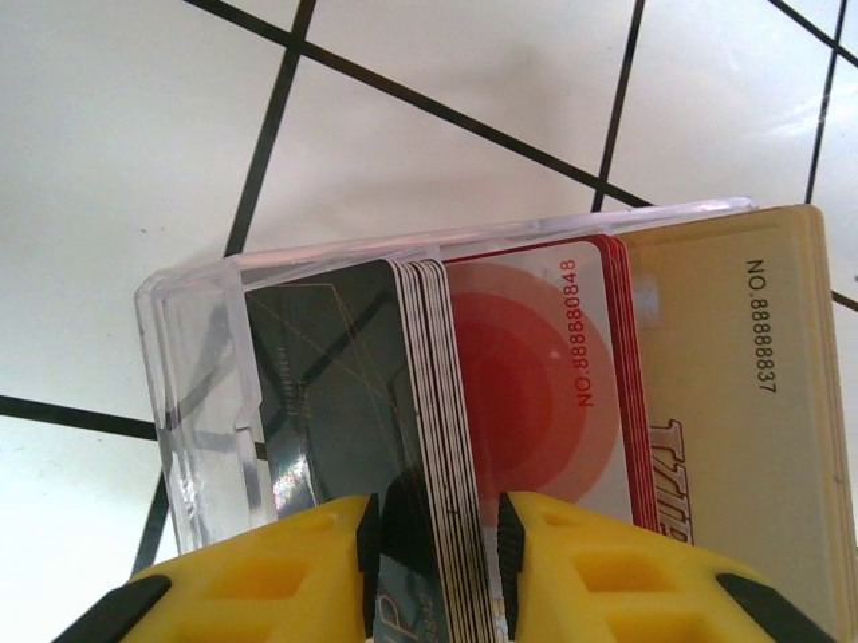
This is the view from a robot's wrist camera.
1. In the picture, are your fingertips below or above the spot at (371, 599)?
In the picture, the fingertips are above the spot at (371, 599).
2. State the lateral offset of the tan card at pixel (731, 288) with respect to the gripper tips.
5.7 centimeters to the right, more or less.
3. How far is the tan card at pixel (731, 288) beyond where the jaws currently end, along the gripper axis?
2.7 centimeters.
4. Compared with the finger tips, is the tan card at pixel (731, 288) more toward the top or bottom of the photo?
The tan card at pixel (731, 288) is nearer the top of the photo than the finger tips.
